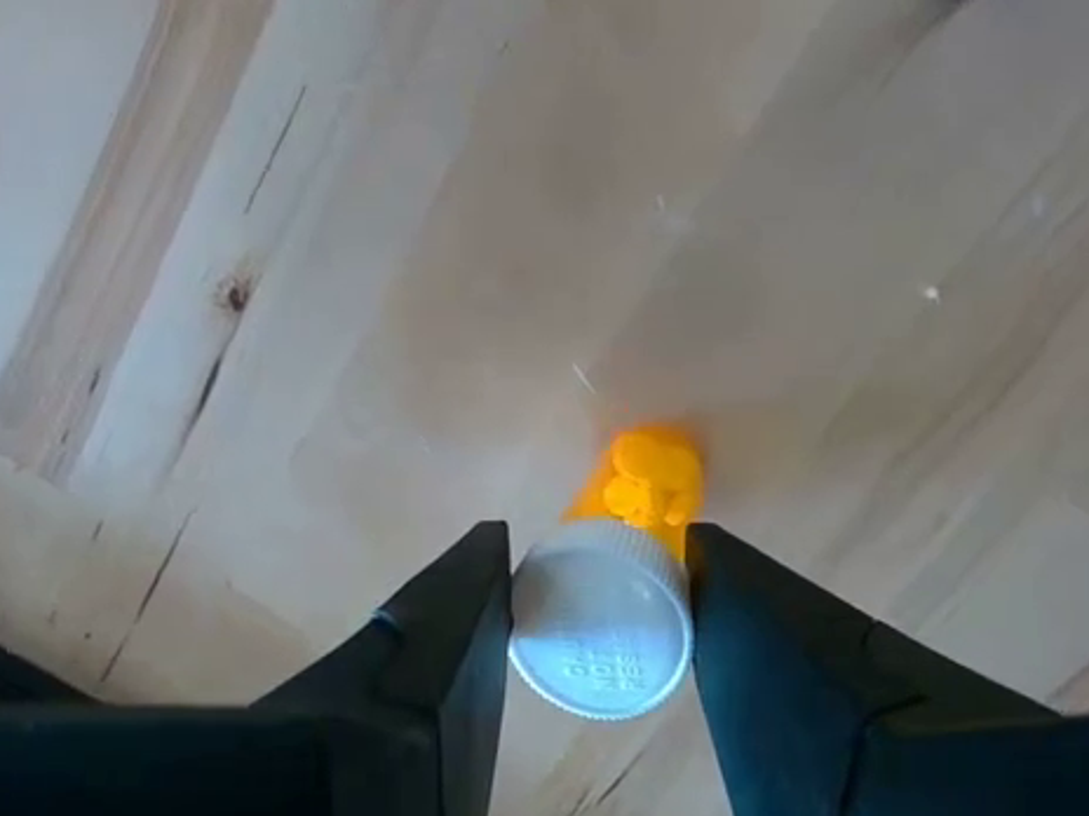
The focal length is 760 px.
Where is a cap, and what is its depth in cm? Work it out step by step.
Location: (599, 641)
Endpoints: (600, 519), (600, 718)
Span in pixels = 718 - 519 = 199 px
Physical span ≈ 2.7 cm
Depth = focal length · physical span / span in pixels = 760 · 2.7 / 199 = 10.3 cm
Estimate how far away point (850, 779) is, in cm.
6.1
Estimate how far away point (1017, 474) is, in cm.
15.2
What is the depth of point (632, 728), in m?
0.18
